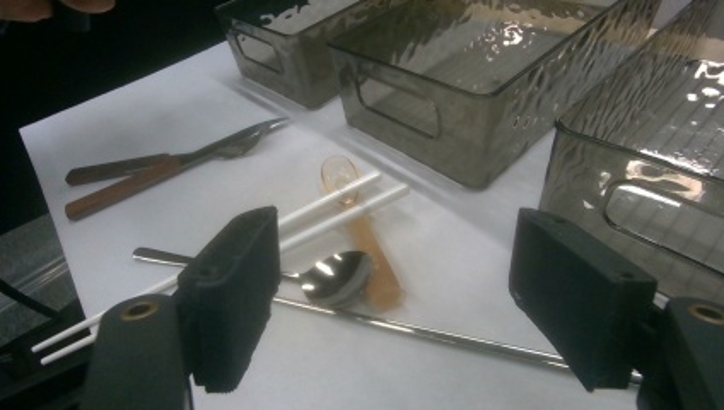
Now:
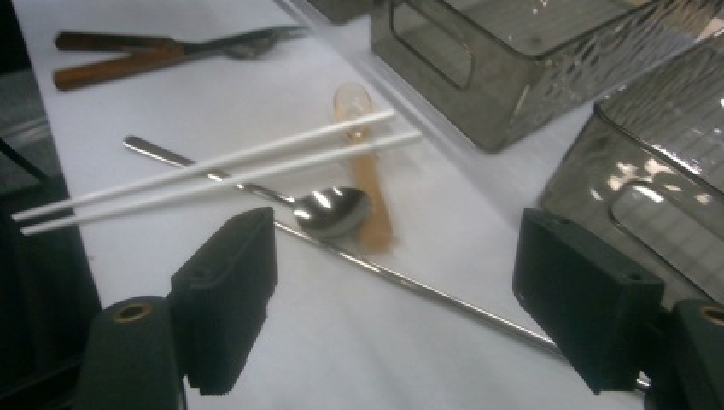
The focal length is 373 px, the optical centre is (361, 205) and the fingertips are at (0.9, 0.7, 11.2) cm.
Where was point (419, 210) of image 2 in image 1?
[422, 259]
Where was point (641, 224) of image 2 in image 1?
[645, 224]
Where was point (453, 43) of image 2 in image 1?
[420, 101]
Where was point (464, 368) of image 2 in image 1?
out of view
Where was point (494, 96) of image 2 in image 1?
[467, 137]
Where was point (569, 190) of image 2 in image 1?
[563, 208]
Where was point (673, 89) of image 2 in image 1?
[631, 94]
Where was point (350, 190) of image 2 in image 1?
[350, 253]
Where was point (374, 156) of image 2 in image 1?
[368, 216]
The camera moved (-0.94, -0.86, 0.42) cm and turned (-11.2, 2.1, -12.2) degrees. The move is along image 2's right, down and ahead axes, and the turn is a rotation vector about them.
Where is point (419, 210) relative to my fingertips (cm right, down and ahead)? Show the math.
Match in image 1: (422, 259)
Lens distortion: small
Corrected for the turn = (422, 259) rotated by (11.2, -2.1, 12.2) degrees = (403, 196)
Parallax in x = 403 - 419 = -16 px
Pixels from centre = 403 - 361 = 42 px
Depth = (focal length × move right - pixels from centre × move ahead) / parallax = (373 × (-0.94) - 42 × 0.42) / (-16) = (-350.62 - 17.64) / (-16) = -368.26 / (-16) = 23.0 cm
Right of the camera = (x - centre x) × depth / focal length = (419 - 361) × 23.0 / 373 = 3.6 cm
Down from the camera = (y - centre y) × depth / focal length = (210 - 205) × 23.0 / 373 = 0.3 cm
From the fingertips = (right, down, depth) - fingertips = (3.6, 0.3, 23.0) - (0.9, 0.7, 11.2) = (2.7, -0.4, 11.8) cm
Between the fingers? no
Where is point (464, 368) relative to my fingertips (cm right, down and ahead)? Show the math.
Match in image 1: out of view, so can't triangulate
Depth ≈ 17.9 cm
Right of the camera = (x - centre x) × depth / focal length = (464 - 361) × 17.9 / 373 = 4.9 cm
Down from the camera = (y - centre y) × depth / focal length = (368 - 205) × 17.9 / 373 = 7.8 cm
From the fingertips = (right, down, depth) - fingertips = (4.9, 7.8, 17.9) - (0.9, 0.7, 11.2) = (4.0, 7.1, 6.7) cm
Between the fingers? no
